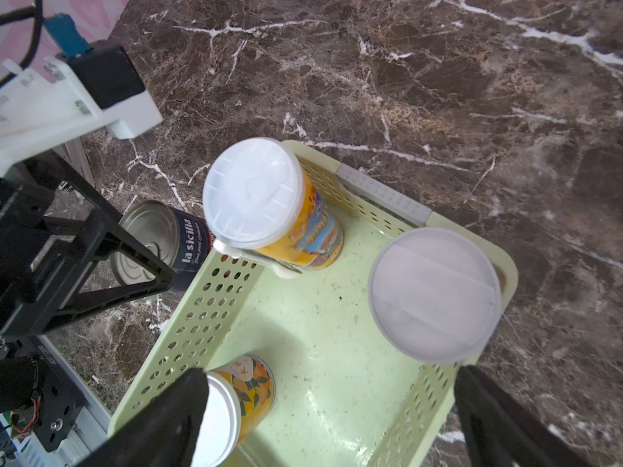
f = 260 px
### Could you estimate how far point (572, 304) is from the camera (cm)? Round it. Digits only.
20

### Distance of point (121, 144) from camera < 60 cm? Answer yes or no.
yes

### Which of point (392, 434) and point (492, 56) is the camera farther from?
point (492, 56)

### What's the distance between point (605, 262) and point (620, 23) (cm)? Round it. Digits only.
22

